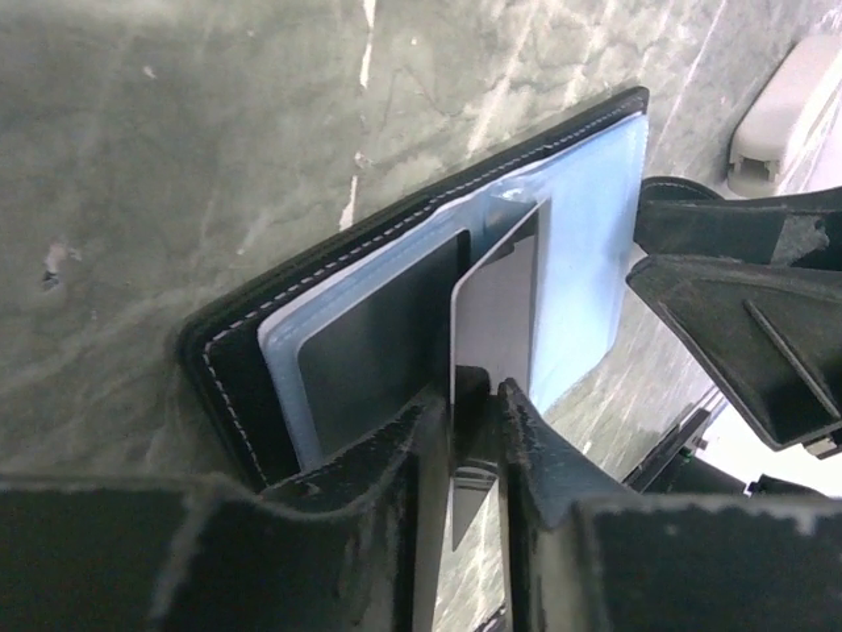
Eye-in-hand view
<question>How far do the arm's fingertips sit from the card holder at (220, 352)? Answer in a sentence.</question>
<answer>That's about 2.8 in.</answer>
